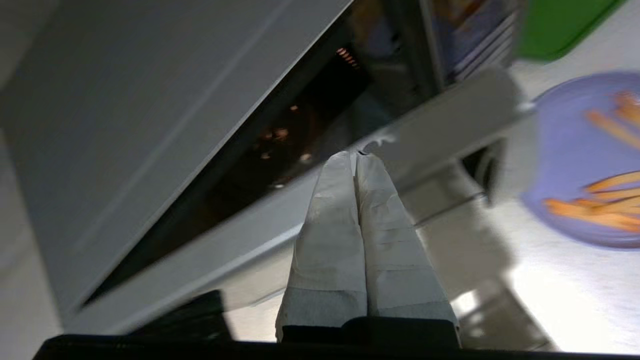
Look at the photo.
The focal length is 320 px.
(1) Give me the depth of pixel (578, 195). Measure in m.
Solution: Roughly 0.362m
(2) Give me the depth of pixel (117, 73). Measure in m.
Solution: Roughly 0.299m
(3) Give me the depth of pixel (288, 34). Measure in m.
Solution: Roughly 0.219m
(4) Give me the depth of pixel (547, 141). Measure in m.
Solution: Roughly 0.385m
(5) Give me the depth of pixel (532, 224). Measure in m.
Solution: Roughly 0.382m
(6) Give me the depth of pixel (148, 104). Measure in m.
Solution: Roughly 0.270m
